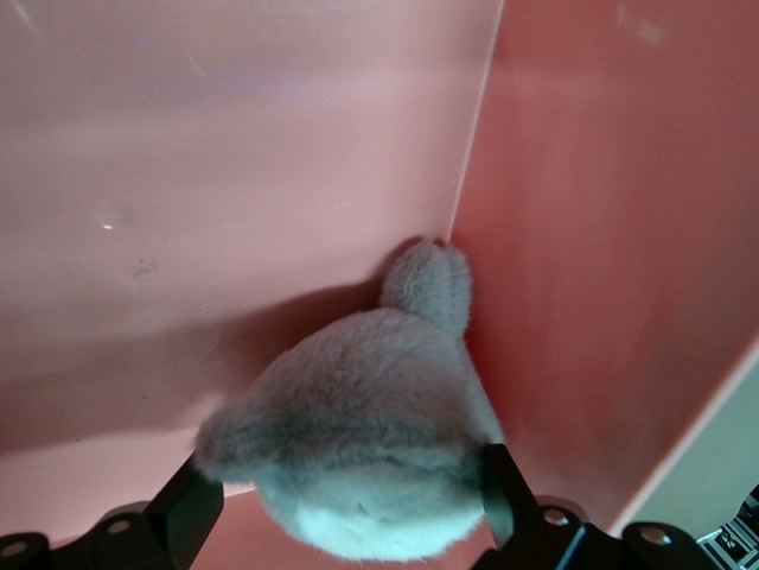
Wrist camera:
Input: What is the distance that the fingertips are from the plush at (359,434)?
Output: 0.05 m
